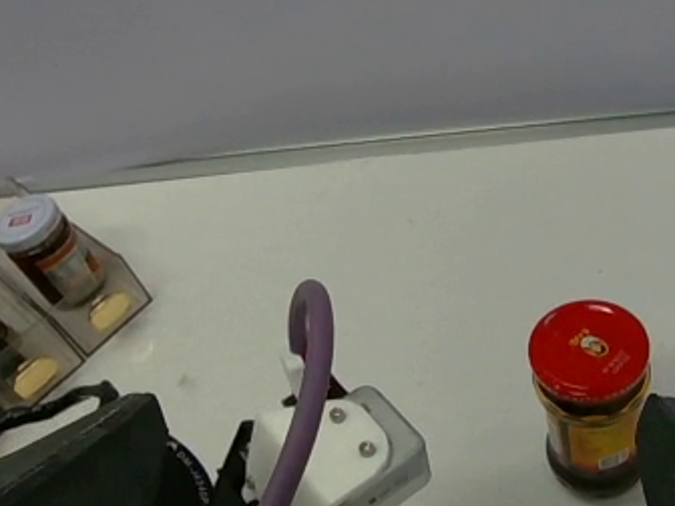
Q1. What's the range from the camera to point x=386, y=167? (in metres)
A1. Approximately 0.78 m.

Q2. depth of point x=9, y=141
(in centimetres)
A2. I'd say 93 cm.

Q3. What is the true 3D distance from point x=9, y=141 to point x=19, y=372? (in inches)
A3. 14 in or so.

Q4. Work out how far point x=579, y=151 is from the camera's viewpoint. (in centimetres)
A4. Estimated at 72 cm.

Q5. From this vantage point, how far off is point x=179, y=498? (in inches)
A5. 10 in, roughly.

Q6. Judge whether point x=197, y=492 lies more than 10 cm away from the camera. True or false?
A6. true

